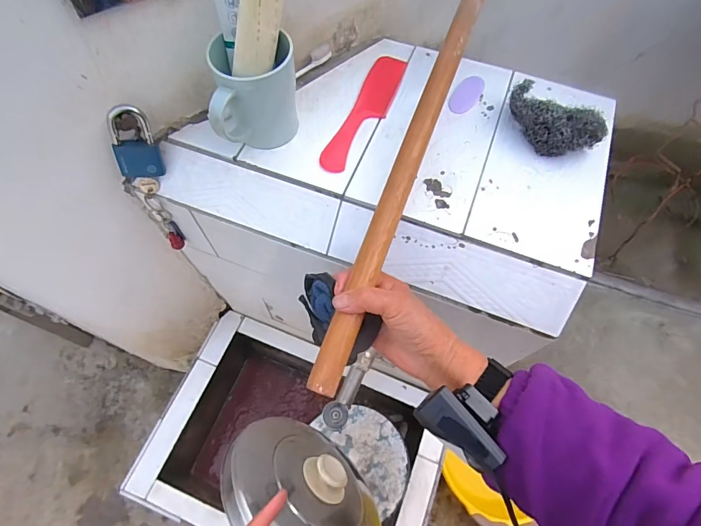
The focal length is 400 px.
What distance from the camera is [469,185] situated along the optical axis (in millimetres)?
462

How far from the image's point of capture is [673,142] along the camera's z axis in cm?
123.0

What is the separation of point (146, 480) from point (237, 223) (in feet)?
2.026

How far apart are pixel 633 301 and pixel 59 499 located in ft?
5.888

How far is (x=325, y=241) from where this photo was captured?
1.569ft

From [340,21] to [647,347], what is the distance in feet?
4.262

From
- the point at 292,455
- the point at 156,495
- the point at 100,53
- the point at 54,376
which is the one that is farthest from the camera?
the point at 54,376

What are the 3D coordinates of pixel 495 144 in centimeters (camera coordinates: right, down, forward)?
(17.7, -14.4, 48.8)

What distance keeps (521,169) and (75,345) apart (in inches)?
54.60

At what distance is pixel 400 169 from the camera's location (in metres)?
0.414

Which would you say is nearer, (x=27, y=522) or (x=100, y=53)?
(x=100, y=53)

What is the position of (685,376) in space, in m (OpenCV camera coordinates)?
(1.006, 0.340, 1.206)

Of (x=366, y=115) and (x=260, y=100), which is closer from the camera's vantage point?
(x=260, y=100)

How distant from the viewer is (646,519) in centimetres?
25.7

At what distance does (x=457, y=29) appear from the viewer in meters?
0.471

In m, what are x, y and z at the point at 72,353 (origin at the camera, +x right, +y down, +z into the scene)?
(-0.879, 0.285, 1.268)

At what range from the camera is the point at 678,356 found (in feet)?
4.056

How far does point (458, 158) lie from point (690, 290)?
1366mm

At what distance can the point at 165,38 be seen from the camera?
0.413 metres

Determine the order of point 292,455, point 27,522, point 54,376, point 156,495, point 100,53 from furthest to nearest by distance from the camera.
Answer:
point 54,376
point 27,522
point 156,495
point 292,455
point 100,53

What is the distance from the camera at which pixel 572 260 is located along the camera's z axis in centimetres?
42.6

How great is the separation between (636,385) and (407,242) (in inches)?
44.61

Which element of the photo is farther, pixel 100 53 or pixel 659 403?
pixel 659 403
